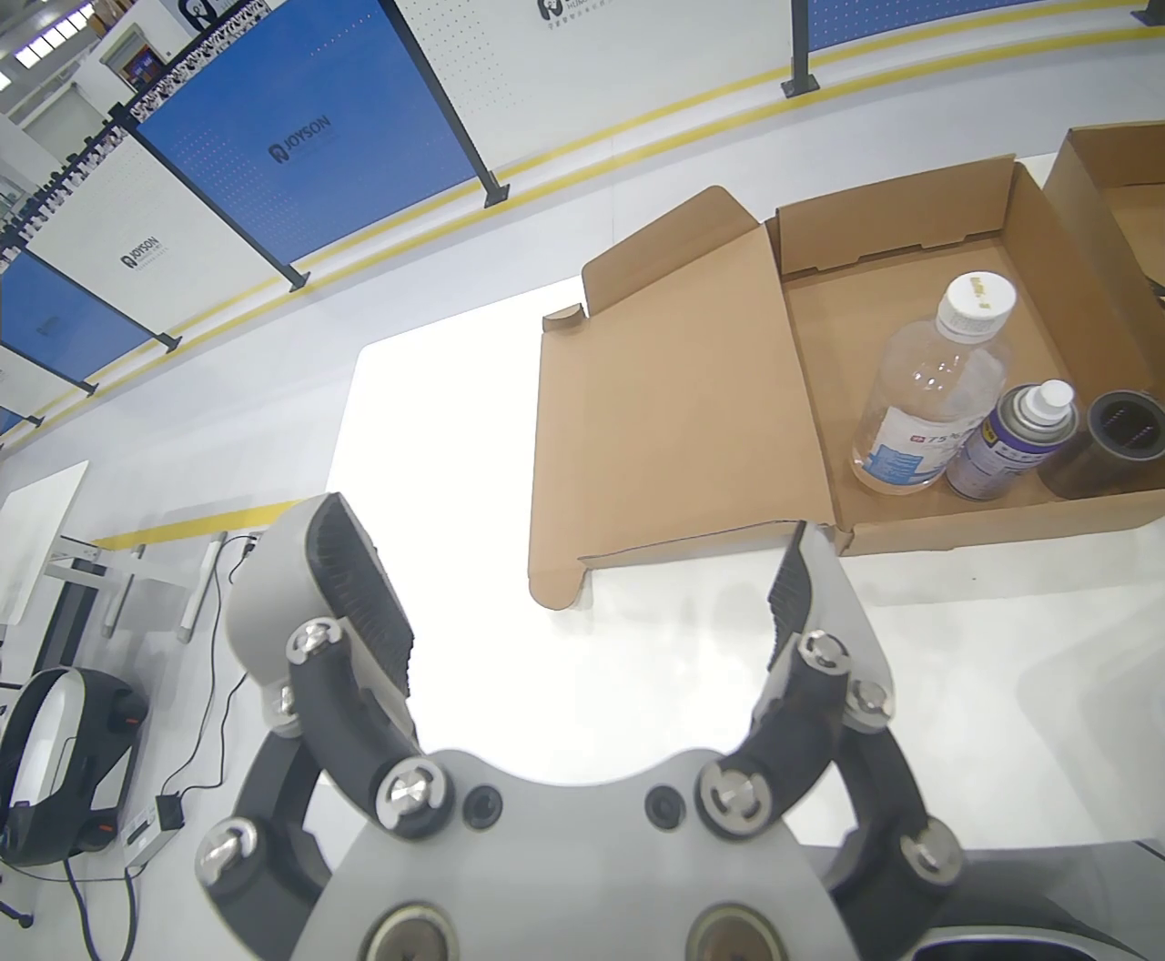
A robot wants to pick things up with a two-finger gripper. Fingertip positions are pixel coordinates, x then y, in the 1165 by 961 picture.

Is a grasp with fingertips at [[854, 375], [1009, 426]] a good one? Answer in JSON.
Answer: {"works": false, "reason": "misses"}

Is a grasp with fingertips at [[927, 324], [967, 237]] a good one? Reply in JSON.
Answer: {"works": false, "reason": "finger_hits_object"}

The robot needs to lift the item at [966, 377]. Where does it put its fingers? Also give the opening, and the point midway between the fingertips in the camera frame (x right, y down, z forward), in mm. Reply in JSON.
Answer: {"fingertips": [[891, 310], [1042, 354]], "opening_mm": 75, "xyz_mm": [204, -89, 217]}

